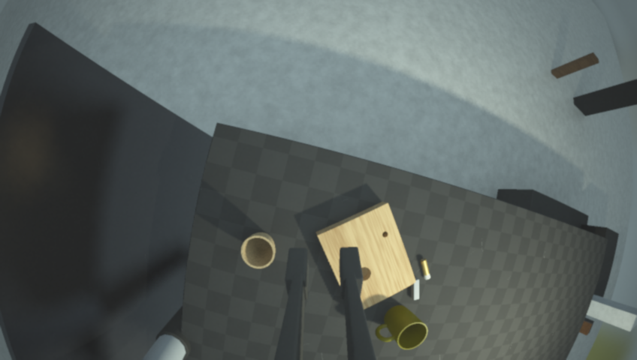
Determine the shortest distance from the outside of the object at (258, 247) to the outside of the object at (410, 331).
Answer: 0.28 m.
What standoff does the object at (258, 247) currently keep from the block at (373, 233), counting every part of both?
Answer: 0.08 m.
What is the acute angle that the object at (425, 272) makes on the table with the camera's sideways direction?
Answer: 70°.
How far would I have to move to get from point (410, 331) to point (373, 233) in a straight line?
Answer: 0.26 m.
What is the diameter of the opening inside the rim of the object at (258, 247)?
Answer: 0.05 m.
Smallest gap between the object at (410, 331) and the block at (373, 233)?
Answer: 0.05 m.
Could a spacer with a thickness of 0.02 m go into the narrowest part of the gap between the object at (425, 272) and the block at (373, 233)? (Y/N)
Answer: Y.
